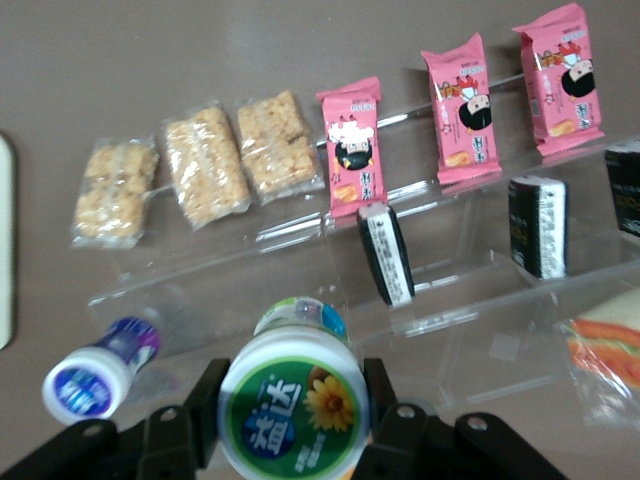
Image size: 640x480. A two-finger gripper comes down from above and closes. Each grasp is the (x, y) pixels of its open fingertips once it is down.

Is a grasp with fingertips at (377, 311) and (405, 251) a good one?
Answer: No

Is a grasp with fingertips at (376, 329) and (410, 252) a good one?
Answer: No

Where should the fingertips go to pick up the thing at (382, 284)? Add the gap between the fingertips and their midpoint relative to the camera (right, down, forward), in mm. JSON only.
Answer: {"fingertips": [[353, 260], [414, 240]], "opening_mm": 52, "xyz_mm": [49, 8, 321]}

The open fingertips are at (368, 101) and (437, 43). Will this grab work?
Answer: No

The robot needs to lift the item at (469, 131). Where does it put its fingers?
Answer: [[411, 135], [497, 114]]

